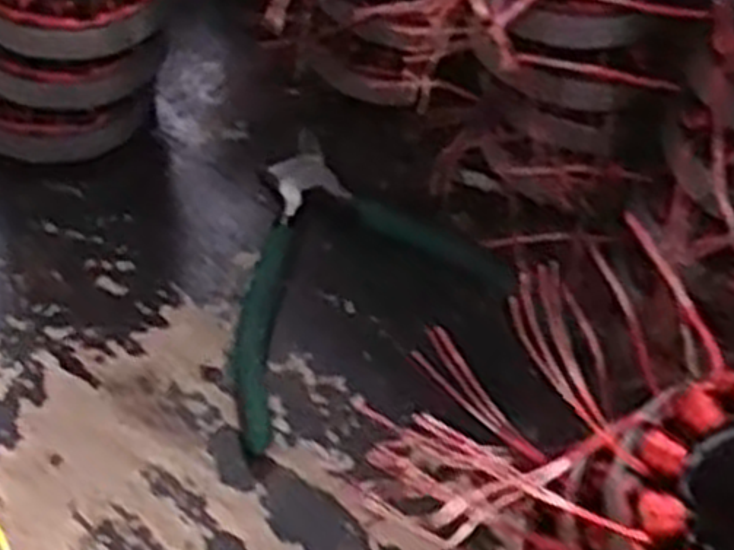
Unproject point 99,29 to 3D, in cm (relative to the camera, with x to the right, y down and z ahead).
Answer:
(-10.2, -9.4, 43.4)

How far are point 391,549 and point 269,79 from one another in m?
0.22

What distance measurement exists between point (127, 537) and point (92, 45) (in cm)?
18.2

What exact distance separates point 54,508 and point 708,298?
0.24 metres

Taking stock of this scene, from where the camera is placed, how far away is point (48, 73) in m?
0.45

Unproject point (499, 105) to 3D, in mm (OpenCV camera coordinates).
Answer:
(54, -69, 484)

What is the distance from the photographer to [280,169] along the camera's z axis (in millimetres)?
501

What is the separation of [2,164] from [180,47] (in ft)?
0.35

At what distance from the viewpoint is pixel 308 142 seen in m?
0.51

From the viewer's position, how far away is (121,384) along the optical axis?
44.1cm

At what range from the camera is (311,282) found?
0.50 metres

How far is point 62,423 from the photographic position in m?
0.43

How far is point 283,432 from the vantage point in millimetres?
436

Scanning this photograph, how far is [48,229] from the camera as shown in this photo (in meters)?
0.48

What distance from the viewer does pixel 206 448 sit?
1.410 feet

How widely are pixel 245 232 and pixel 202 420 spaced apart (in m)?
0.09

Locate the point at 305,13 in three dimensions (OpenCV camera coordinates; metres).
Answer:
(-0.026, -0.112, 0.497)
